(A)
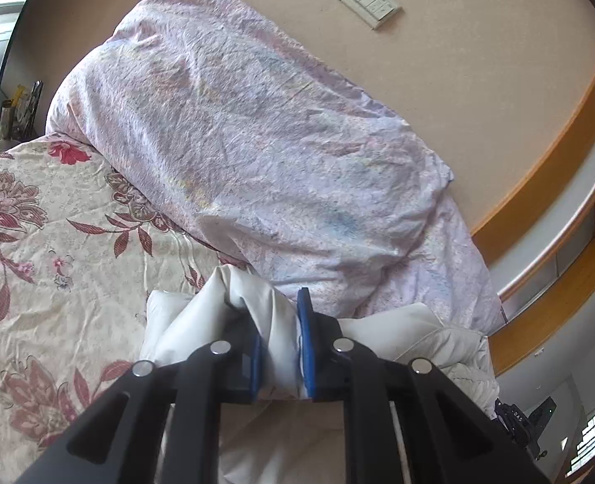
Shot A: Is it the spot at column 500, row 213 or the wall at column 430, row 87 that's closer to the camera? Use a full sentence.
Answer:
When the spot at column 500, row 213 and the wall at column 430, row 87 are compared by distance to the camera, the closer is the wall at column 430, row 87.
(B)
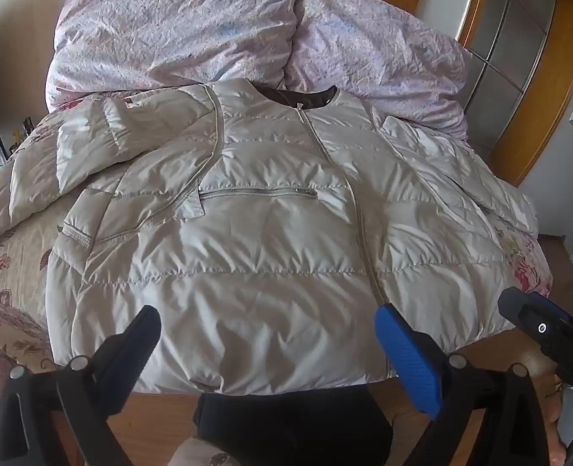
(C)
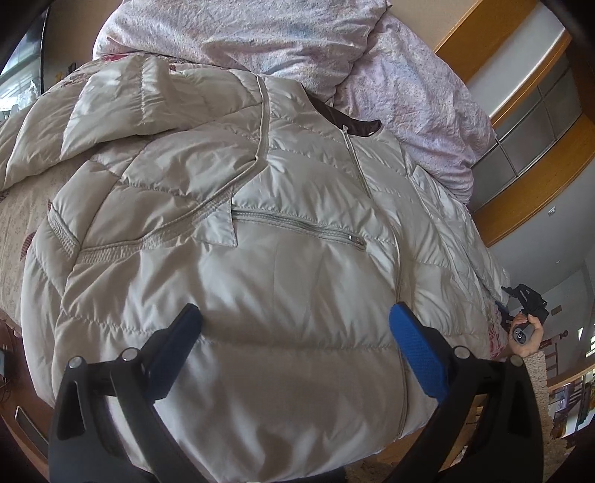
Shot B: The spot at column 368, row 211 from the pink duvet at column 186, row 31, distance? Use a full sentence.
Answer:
The distance of the spot at column 368, row 211 from the pink duvet at column 186, row 31 is about 526mm.
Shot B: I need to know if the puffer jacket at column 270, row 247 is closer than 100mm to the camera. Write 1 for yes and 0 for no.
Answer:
0
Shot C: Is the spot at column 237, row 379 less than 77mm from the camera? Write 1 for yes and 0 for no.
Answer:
0
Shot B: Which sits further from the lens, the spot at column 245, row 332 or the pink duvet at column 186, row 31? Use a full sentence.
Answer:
Given the pink duvet at column 186, row 31 and the spot at column 245, row 332, the farther one from the lens is the pink duvet at column 186, row 31.
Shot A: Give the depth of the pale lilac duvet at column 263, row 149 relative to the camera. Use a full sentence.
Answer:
The distance from the camera to the pale lilac duvet at column 263, row 149 is 319mm.
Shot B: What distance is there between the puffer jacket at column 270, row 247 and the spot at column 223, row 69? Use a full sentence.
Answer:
Measured point to point, the puffer jacket at column 270, row 247 and the spot at column 223, row 69 are 444mm apart.
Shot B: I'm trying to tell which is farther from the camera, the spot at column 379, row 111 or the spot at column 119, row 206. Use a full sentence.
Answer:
Comparing the spot at column 119, row 206 and the spot at column 379, row 111, the more distant object is the spot at column 379, row 111.
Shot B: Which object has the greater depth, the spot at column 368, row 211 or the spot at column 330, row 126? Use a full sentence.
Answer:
When the spot at column 368, row 211 and the spot at column 330, row 126 are compared by camera distance, the farther is the spot at column 330, row 126.
